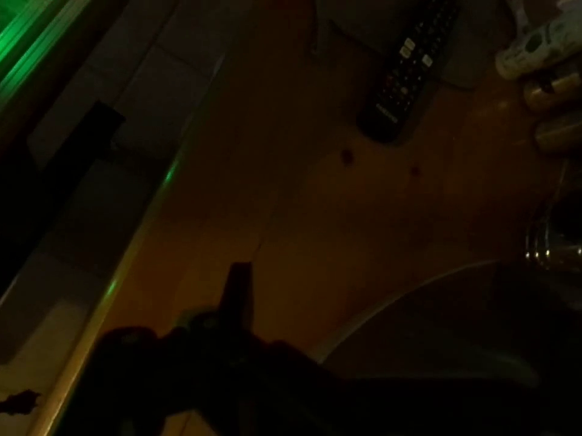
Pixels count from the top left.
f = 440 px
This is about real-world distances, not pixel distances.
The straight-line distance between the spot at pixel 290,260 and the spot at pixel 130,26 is 1094 mm.
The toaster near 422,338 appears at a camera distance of 321 mm.
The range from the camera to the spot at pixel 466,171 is 453 mm.
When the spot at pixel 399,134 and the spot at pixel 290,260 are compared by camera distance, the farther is the spot at pixel 399,134.
